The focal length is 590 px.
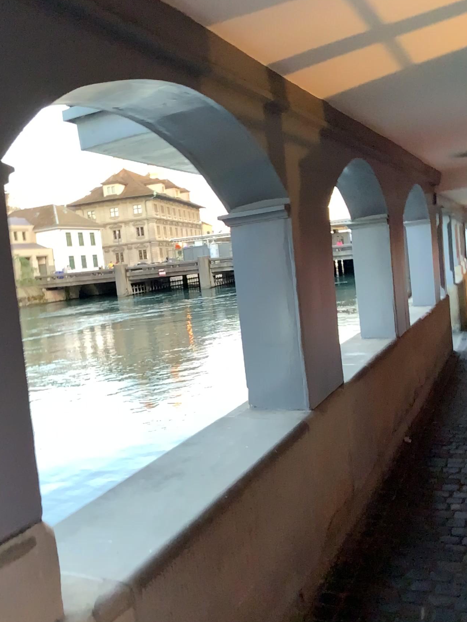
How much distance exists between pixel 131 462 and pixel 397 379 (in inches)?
106

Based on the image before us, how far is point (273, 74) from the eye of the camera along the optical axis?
239cm

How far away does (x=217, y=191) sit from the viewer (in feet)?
8.68

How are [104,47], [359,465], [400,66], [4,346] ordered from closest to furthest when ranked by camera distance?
1. [4,346]
2. [104,47]
3. [400,66]
4. [359,465]

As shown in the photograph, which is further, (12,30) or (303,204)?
(303,204)

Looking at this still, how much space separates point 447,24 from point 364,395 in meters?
2.03

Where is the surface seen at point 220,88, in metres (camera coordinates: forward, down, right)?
(2.09, -0.80, -0.05)

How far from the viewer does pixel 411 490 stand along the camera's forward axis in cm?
343

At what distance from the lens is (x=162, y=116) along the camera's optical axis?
7.25ft

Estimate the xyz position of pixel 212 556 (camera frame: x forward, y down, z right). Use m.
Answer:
(1.74, 0.71, -0.06)

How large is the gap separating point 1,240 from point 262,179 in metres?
1.61

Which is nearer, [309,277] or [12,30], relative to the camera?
[12,30]

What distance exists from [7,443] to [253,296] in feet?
5.52

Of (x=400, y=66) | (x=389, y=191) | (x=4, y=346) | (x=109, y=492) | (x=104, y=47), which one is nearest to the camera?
(x=4, y=346)

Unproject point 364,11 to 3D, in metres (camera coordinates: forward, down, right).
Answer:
(1.95, -1.01, 0.44)

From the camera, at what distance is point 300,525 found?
2412 millimetres

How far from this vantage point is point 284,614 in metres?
2.20

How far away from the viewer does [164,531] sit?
1597 mm

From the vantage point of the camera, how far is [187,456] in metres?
2.16

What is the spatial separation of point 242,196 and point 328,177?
67 centimetres

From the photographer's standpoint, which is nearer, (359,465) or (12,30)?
(12,30)

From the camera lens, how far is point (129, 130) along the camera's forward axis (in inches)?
127

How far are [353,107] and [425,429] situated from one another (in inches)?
99.2
